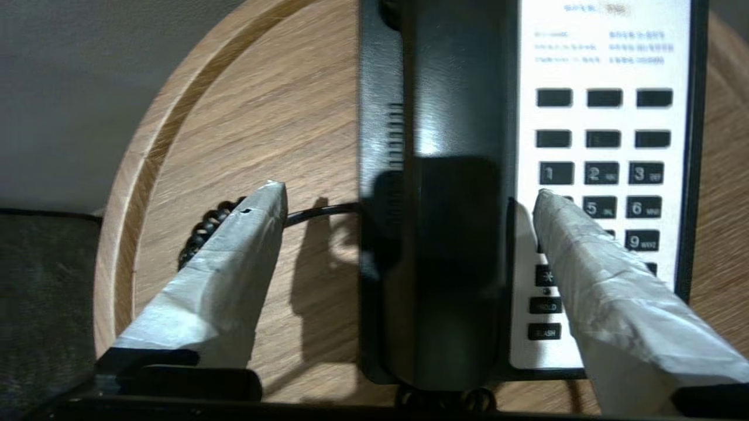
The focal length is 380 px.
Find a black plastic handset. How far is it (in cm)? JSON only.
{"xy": [446, 282], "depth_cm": 12.5}
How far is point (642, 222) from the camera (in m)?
0.16
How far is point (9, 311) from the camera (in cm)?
44.5
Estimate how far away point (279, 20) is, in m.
0.20
